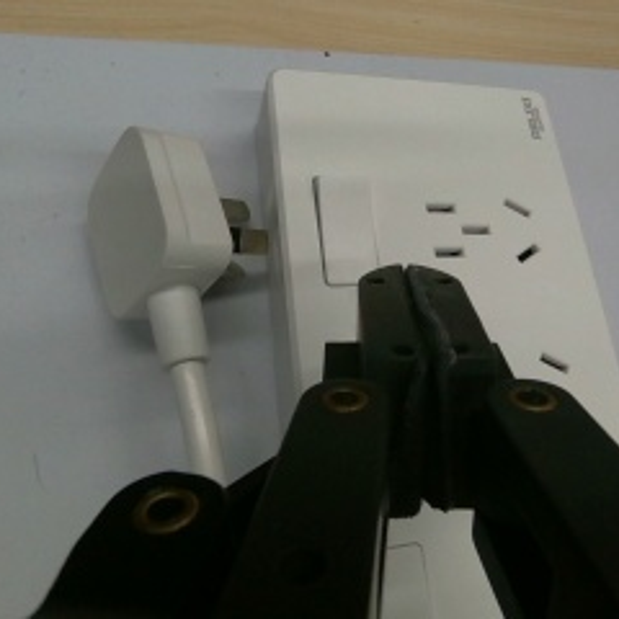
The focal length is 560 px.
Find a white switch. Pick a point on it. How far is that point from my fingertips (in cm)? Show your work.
Where the fingertips would meet: at (417, 341), depth ≈ 11.2 cm
White switch: at (341, 192), depth ≈ 14.2 cm
Ahead = object depth - fingertip depth = 14.2 - 11.2 = 3.0 cm
Right of the fingertips ≈ -1.6 cm
Down from the fingertips ≈ -3.6 cm
Total distance = √(ahead² + right² + down²) = √(3.0² + (-1.6)² + (-3.6)²) = 5.0 cm
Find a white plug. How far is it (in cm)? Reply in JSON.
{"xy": [158, 230], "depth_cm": 11.5}
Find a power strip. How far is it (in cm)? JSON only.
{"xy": [413, 166], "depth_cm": 15.1}
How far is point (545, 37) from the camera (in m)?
0.255
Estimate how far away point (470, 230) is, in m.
0.149
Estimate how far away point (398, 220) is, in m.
0.144
